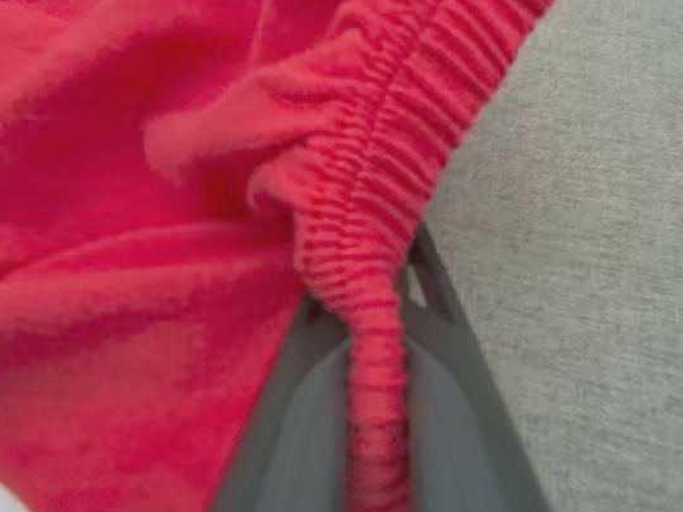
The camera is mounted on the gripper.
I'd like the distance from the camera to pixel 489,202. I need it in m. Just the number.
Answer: 0.16
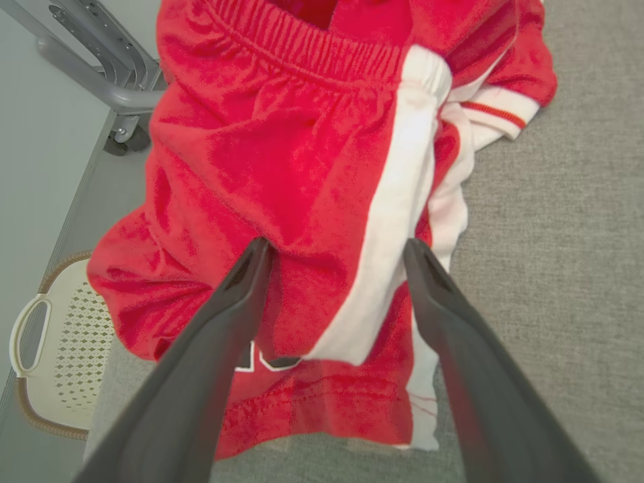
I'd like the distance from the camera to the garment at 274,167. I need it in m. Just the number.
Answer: 0.11
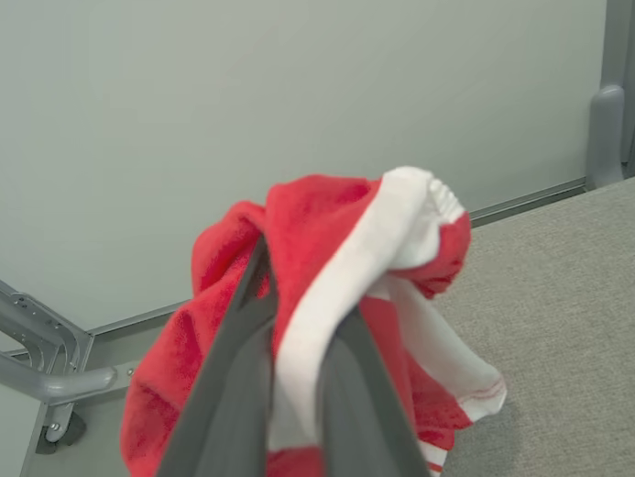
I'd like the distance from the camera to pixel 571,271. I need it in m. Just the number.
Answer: 0.33
